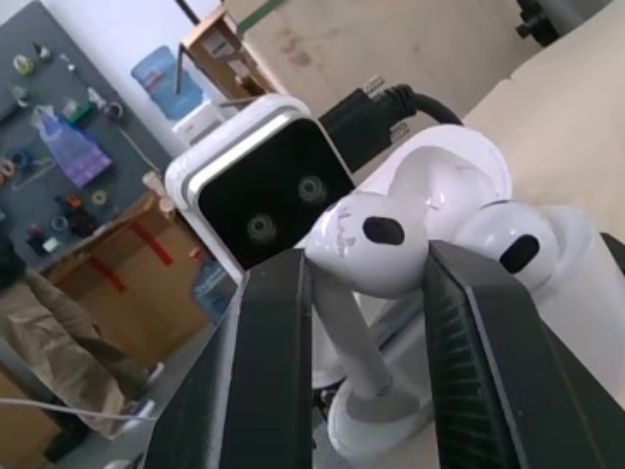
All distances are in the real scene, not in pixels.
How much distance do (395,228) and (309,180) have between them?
0.10 m

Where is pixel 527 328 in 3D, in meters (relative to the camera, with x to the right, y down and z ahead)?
(0.023, 0.010, 0.071)

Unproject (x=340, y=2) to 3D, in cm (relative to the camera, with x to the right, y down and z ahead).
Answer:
(4.3, -36.1, 104.7)

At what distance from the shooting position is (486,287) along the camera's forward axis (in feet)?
0.25

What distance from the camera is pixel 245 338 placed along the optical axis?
0.07 m

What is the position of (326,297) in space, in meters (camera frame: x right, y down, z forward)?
(0.002, 0.009, 0.101)

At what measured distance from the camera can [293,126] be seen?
18.9 cm

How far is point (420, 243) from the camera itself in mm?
97

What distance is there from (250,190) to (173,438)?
0.13 m

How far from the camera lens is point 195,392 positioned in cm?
6.8

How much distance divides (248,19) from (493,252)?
979mm

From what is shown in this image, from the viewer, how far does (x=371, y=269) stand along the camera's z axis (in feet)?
0.31

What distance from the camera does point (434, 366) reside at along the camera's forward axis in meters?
0.09

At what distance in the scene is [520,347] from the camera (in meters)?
0.07

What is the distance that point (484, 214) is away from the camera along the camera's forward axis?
13.9cm
